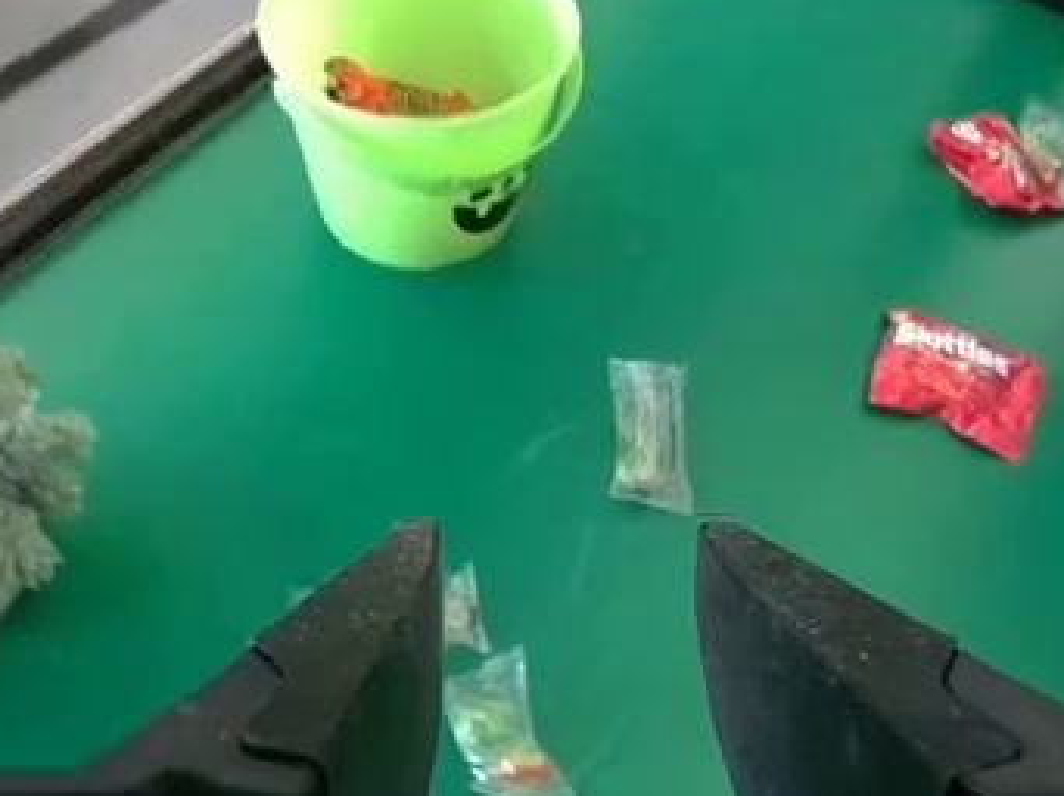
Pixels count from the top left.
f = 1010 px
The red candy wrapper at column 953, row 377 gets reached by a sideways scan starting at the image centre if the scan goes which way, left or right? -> right
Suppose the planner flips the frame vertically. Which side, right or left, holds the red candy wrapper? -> right
